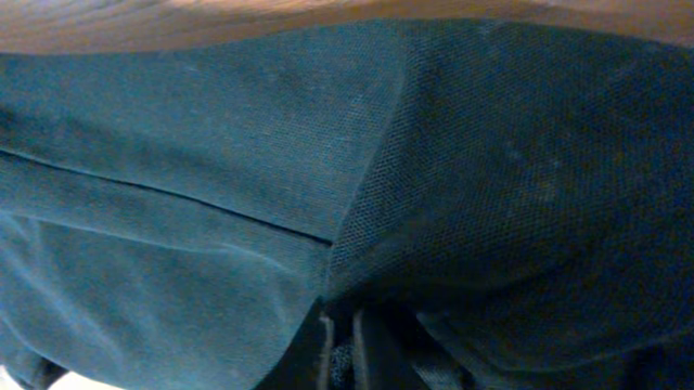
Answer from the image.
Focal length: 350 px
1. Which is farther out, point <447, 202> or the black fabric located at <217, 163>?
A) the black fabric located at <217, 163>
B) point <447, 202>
A
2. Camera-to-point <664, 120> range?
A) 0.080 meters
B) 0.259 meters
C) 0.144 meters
A
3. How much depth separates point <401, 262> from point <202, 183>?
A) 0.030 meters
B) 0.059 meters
B
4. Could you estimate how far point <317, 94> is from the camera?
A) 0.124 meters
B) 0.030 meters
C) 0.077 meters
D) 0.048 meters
A
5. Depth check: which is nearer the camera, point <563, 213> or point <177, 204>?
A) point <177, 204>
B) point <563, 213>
B
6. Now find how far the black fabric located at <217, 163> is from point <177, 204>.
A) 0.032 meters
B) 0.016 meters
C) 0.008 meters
A
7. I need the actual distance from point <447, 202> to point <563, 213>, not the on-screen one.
0.027 meters
